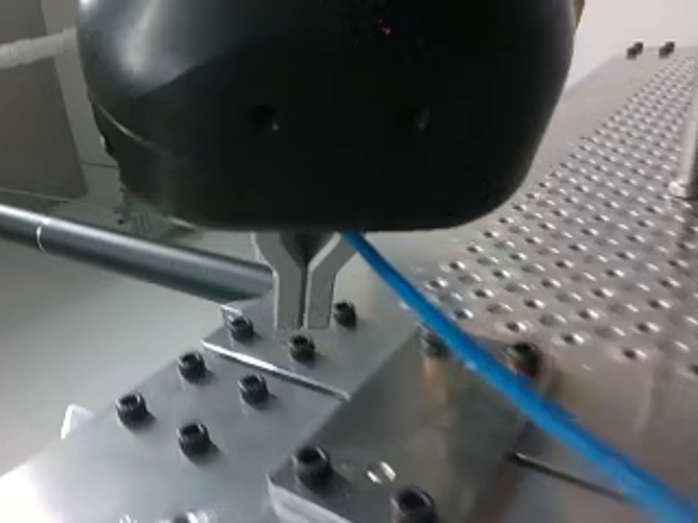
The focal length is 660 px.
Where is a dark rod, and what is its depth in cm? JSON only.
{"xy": [212, 277], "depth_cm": 39.8}
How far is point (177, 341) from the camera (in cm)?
170.5
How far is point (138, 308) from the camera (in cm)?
189.0
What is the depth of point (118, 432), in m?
0.219
